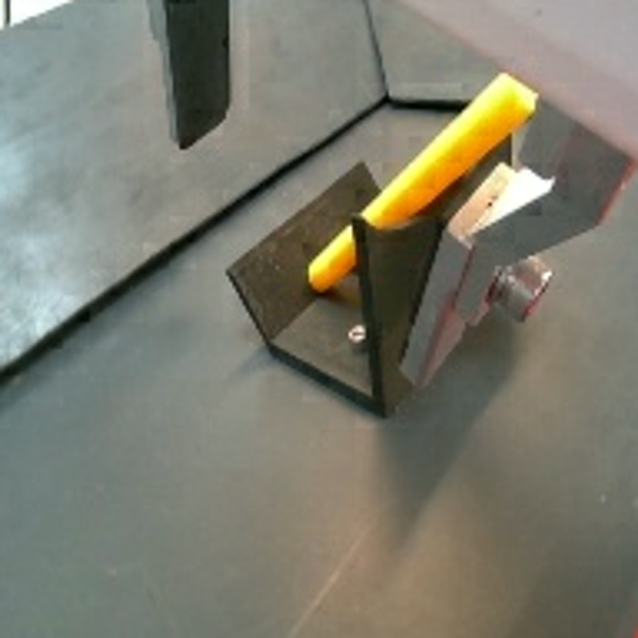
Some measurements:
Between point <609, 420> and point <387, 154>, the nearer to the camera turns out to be point <609, 420>.
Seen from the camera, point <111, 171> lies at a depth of 396 millimeters.
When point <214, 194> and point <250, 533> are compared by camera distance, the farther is point <214, 194>.
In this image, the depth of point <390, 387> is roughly 239 millimeters.
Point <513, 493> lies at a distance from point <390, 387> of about 60 millimeters.
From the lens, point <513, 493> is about 203 millimeters away.
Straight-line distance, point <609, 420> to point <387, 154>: 281 millimeters.
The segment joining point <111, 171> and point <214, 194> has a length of 83 millimeters.
